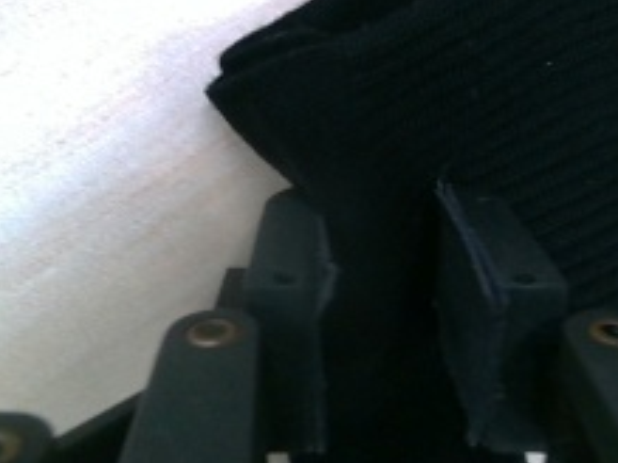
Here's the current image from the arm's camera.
camera depth of the spot at pixel (246, 227) = 111 mm
depth of the spot at pixel (500, 77) = 87 mm
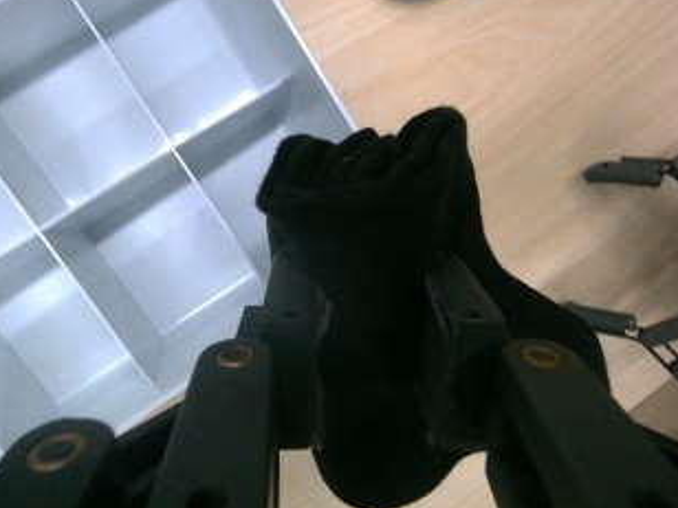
camera depth of the spot at pixel (181, 330) = 243 mm
depth of the spot at pixel (357, 229) = 86 mm
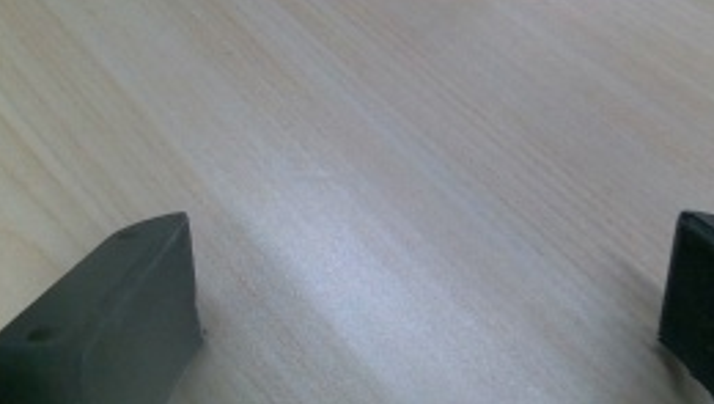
camera depth of the spot at pixel (15, 64) = 138 mm
depth of the spot at pixel (267, 94) = 130 mm
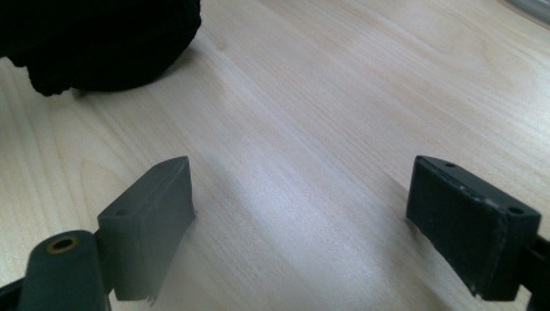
camera depth of the spot at pixel (353, 68) = 138 mm
depth of the spot at pixel (94, 206) = 108 mm
